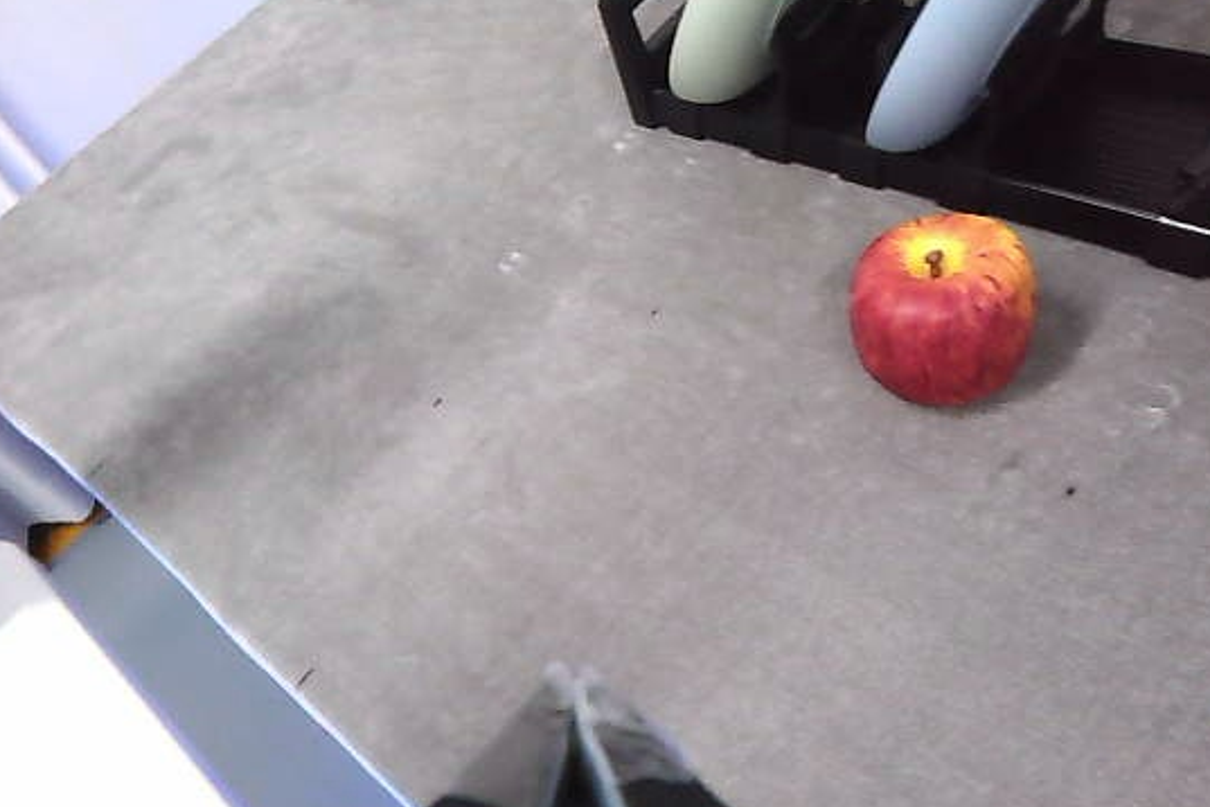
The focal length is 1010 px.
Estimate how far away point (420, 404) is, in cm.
52.9
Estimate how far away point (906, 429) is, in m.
0.43
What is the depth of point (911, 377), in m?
0.41
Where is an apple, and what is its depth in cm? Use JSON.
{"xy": [945, 285], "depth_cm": 38.6}
